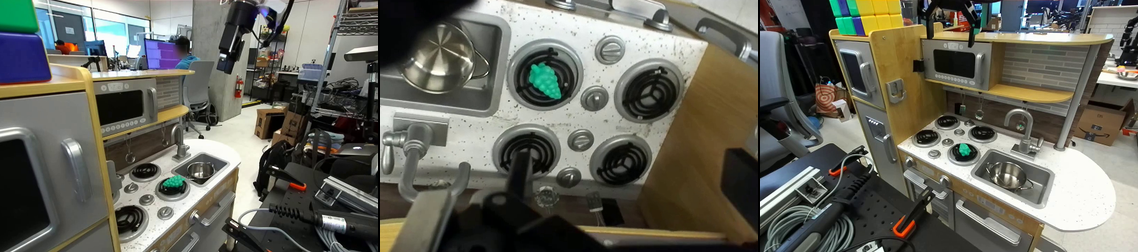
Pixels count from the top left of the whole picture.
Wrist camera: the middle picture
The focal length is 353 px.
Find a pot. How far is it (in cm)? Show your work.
Position in the image: (439, 61)
Edge pixels: (408, 83), (471, 41)
Apparent span = sqrt((471 - 408)^2 + (83 - 41)^2) = 76 px
Physical span: about 12.8 cm
Depth = focal length * physical span / apparent span = 353 * 12.8 / 76 = 59.5 cm
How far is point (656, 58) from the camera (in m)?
0.628
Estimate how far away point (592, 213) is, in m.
0.702
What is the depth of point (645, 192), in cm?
76.7
